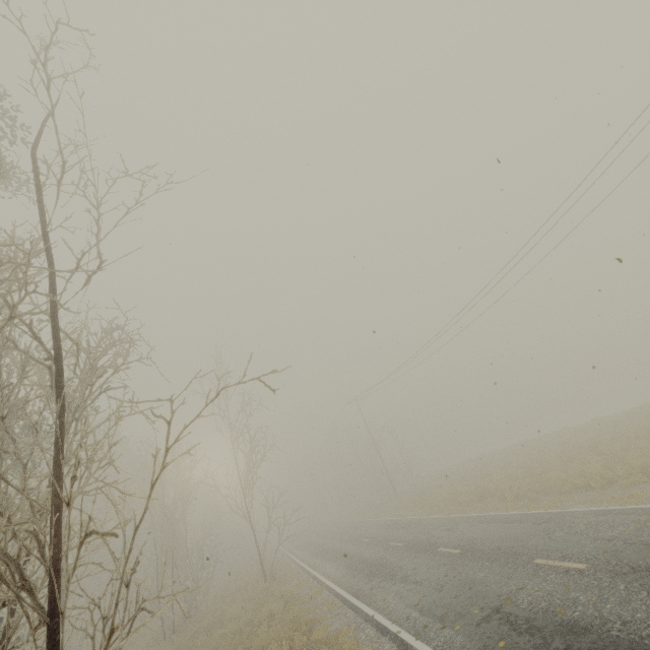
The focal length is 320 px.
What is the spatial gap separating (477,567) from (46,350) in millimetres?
11640

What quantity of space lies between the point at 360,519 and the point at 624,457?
2536 cm

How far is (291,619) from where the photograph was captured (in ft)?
36.7

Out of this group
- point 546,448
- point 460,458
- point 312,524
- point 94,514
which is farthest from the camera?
point 460,458

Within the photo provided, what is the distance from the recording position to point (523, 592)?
7148mm

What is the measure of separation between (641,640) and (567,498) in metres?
9.90

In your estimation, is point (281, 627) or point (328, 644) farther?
point (281, 627)

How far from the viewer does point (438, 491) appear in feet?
90.1

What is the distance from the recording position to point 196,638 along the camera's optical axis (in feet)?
49.2

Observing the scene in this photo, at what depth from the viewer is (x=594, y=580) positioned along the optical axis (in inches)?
255

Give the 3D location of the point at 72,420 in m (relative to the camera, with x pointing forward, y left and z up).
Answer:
(5.69, 4.42, -1.68)

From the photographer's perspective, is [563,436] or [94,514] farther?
[563,436]

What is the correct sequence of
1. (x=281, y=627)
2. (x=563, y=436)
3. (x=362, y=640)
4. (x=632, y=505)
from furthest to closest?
(x=563, y=436), (x=281, y=627), (x=632, y=505), (x=362, y=640)

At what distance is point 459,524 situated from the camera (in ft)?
48.5

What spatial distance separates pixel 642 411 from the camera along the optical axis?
73.8 ft

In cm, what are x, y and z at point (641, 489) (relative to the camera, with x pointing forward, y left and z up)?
(1070, -1041, -540)

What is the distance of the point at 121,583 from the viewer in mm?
2643

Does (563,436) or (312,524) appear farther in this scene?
(312,524)

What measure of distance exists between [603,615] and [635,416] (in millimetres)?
25352

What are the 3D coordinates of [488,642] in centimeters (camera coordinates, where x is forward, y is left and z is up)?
(616, -309, -602)

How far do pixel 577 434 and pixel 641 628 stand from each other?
89.1ft
